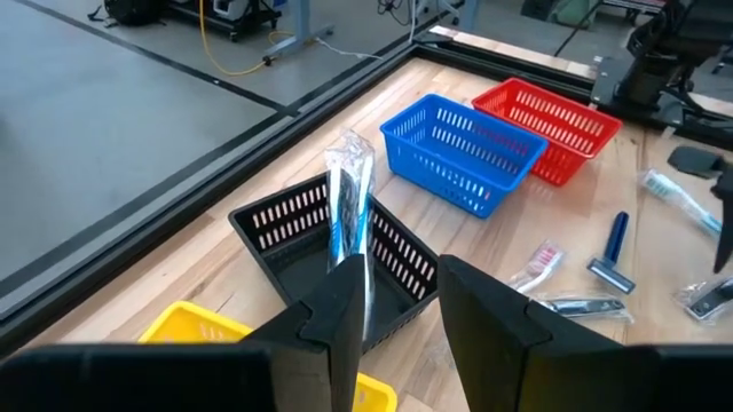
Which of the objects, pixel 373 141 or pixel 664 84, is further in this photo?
pixel 664 84

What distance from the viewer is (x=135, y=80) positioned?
2.309m

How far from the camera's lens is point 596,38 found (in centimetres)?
274.2

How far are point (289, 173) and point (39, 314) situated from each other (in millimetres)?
246

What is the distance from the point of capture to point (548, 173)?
435 mm

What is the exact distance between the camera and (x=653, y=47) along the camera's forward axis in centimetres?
49.3

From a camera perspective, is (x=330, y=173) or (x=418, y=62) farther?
(x=418, y=62)

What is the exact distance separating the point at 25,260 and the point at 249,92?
1425 mm

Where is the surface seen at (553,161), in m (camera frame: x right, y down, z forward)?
(0.209, -0.054, 0.420)

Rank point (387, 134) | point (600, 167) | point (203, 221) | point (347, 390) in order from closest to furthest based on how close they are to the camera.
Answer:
1. point (347, 390)
2. point (203, 221)
3. point (387, 134)
4. point (600, 167)

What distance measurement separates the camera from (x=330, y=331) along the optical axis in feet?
0.209

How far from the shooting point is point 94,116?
201.3 cm

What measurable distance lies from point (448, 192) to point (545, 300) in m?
0.140

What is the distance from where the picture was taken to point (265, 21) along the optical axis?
3.010 m

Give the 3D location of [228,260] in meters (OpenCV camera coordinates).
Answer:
(-0.126, 0.045, 0.331)

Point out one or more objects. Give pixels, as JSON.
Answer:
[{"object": "black mesh basket", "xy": [285, 229]}]

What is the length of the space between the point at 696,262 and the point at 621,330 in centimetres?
13.8

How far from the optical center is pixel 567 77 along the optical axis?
625mm
